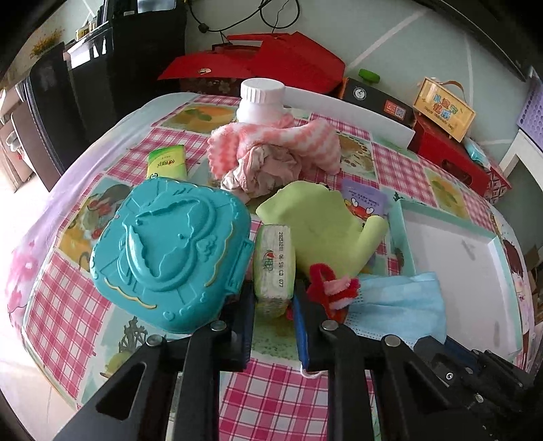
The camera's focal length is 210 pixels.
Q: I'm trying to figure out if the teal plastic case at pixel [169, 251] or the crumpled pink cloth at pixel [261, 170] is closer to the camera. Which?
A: The teal plastic case
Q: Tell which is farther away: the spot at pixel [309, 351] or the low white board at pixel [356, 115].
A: The low white board at pixel [356, 115]
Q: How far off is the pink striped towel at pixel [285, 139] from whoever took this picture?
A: 0.174 meters
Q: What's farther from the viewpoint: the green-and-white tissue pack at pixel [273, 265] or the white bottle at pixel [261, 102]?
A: The white bottle
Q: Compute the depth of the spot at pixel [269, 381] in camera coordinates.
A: 0.124 meters
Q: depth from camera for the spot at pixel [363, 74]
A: 0.462 meters
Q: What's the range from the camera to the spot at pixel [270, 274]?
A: 0.109 meters
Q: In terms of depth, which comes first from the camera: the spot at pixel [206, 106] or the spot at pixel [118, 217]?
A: The spot at pixel [118, 217]
